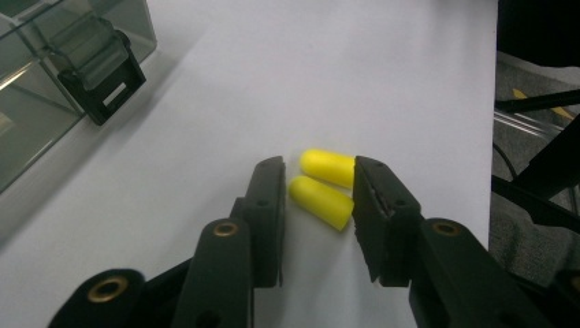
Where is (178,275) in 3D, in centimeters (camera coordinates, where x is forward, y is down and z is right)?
(6.4, 2.4, -2.4)

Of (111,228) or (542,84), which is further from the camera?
(542,84)

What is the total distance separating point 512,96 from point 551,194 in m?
1.166

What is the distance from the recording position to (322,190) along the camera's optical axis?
0.354ft

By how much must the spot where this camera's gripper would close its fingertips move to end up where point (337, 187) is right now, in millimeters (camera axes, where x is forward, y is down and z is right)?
(6, 2, 9)

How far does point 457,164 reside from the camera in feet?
0.451

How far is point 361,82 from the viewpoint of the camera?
6.04 inches

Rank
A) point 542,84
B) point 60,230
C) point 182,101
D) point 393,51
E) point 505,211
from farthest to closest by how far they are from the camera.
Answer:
point 542,84 → point 505,211 → point 393,51 → point 182,101 → point 60,230

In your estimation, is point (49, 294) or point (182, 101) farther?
point (182, 101)

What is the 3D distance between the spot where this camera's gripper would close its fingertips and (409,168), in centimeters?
4.7

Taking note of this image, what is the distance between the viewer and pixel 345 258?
107 mm

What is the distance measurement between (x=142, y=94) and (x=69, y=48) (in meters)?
0.038

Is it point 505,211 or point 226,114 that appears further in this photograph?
point 505,211

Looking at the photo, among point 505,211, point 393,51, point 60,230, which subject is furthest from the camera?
point 505,211

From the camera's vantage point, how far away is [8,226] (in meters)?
0.095

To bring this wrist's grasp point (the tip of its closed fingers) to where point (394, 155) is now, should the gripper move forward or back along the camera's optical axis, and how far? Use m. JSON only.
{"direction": "forward", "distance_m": 0.021}

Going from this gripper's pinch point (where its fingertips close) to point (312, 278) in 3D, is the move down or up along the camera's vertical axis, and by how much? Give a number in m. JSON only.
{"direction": "down", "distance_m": 0.032}

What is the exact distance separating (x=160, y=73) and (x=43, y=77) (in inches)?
2.00

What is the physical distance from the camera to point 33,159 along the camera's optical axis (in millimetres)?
102

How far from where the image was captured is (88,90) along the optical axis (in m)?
0.100

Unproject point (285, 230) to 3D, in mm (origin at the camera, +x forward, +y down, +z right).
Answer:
(109, 24, -2)

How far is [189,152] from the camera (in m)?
0.118

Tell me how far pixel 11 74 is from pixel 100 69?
0.023m

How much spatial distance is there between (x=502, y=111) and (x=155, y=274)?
152.7 cm

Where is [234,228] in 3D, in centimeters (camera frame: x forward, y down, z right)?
(6.8, 1.5, -1.3)

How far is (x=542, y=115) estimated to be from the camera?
4.259 feet

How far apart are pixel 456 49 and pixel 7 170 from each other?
22.3 centimetres
